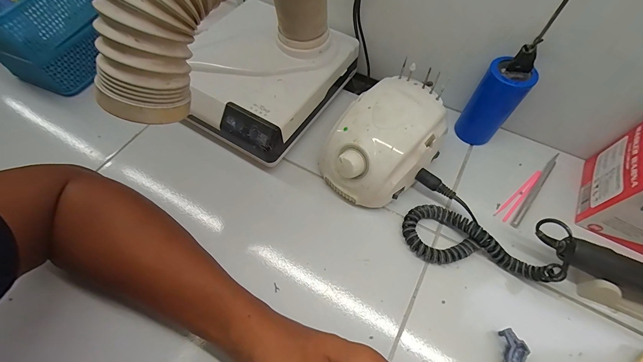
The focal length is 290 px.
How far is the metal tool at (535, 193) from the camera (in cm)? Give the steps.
Edge pixels: (556, 154), (513, 227)
True size across the line of sight ~ 10.4 cm
Size in pixels = sqrt((556 - 513)**2 + (227 - 154)**2) = 85 px
Distance = focal length * true size / size in pixels = 290 * 10.4 / 85 = 35.5 cm
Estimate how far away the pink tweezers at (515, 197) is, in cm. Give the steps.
Edge pixels: (541, 171), (501, 219)
True size across the line of sight ~ 7.7 cm
Size in pixels = sqrt((541 - 501)**2 + (219 - 171)**2) = 62 px
Distance = focal length * true size / size in pixels = 290 * 7.7 / 62 = 36.0 cm
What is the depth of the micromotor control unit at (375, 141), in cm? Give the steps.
Edge pixels: (429, 86), (336, 192)
True size across the line of sight ~ 16.3 cm
Size in pixels = sqrt((429 - 336)**2 + (192 - 86)**2) = 141 px
Distance = focal length * true size / size in pixels = 290 * 16.3 / 141 = 33.5 cm
